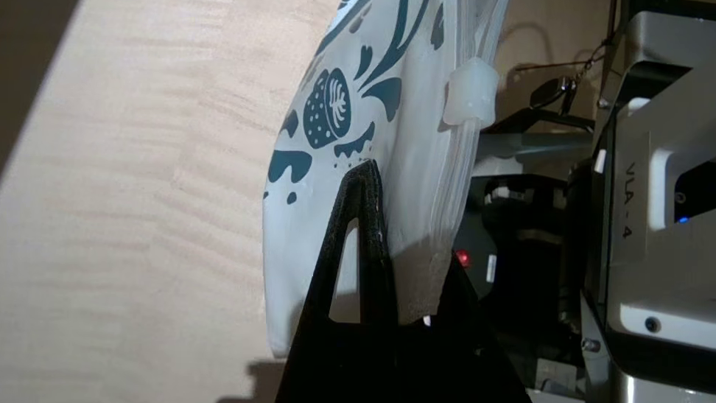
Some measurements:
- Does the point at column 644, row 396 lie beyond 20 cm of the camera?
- yes
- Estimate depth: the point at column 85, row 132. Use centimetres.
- 22.4 cm
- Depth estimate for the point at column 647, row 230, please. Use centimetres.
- 34.9 cm
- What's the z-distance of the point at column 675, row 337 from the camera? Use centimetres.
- 36.0 cm
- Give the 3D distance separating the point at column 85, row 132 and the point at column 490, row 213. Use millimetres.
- 691 mm
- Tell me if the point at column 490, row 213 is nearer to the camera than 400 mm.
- no
